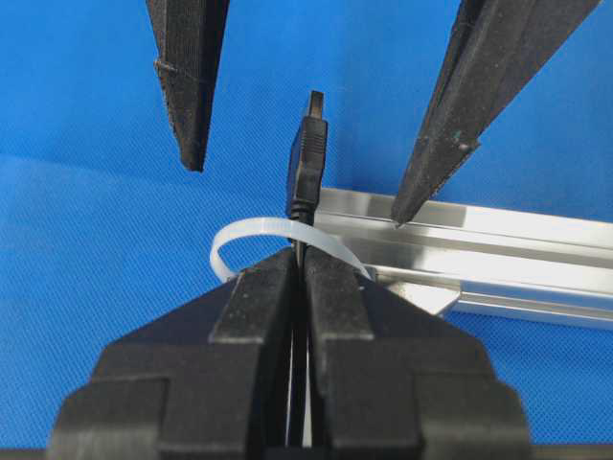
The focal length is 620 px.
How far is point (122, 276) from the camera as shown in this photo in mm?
232

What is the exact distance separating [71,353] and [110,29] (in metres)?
0.157

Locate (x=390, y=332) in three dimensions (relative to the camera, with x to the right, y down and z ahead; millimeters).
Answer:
(13, 14, 92)

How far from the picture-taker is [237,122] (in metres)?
0.269

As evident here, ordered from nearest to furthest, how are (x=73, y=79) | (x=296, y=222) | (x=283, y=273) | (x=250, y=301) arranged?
(x=250, y=301) → (x=283, y=273) → (x=296, y=222) → (x=73, y=79)

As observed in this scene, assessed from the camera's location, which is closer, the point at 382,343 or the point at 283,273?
the point at 382,343

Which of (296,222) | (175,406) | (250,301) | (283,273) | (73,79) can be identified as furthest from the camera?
(73,79)

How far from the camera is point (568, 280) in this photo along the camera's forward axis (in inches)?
8.12

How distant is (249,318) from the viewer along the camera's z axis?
9.7 cm

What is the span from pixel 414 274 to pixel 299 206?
0.060m

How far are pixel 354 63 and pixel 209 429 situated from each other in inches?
9.70

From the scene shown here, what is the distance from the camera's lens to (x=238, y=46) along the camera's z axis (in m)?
0.290

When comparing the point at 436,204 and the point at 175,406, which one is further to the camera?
the point at 436,204

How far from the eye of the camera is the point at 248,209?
24.8 cm

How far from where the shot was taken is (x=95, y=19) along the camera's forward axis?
0.963 ft

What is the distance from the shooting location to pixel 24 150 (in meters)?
0.256

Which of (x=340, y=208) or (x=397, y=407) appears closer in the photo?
(x=397, y=407)

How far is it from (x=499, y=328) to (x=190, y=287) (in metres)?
0.115

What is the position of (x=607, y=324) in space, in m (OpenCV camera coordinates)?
(0.110, 0.031, 0.223)

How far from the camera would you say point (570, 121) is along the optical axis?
280mm

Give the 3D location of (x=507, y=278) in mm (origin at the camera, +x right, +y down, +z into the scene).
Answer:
(68, 13, 206)

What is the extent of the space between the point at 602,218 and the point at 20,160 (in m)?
0.240

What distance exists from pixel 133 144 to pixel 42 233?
0.052 meters
